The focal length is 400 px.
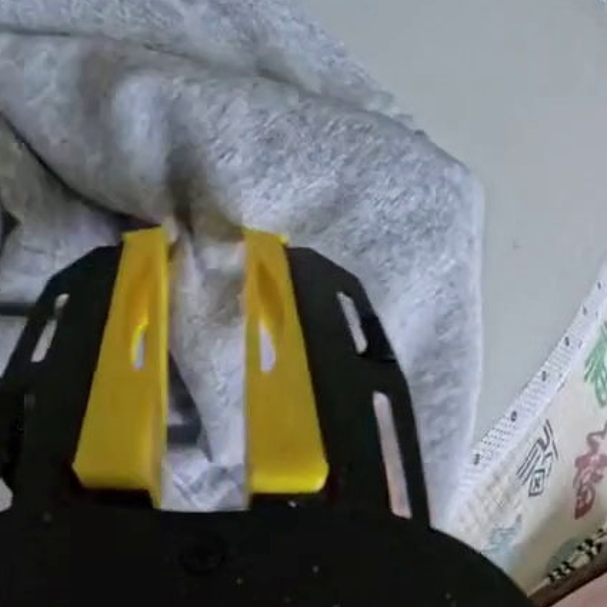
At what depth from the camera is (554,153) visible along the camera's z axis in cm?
45.9

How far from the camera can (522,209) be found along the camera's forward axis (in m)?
0.404

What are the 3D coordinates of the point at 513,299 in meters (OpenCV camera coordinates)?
(0.212, 0.001, 0.384)

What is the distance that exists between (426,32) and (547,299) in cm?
31.5

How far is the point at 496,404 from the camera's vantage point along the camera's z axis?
0.365 m

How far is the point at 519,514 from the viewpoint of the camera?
38.7 cm

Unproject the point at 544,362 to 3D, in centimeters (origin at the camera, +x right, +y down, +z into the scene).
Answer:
(26.5, 6.9, 40.7)

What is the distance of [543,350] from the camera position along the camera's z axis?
0.405m

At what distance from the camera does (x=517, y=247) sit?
0.394 meters

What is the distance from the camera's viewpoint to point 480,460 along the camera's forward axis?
354mm

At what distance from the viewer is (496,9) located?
46.1 centimetres

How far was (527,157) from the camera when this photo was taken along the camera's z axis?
1.387 ft

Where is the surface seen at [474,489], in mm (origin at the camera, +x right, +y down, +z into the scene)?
(167, 175, 353)
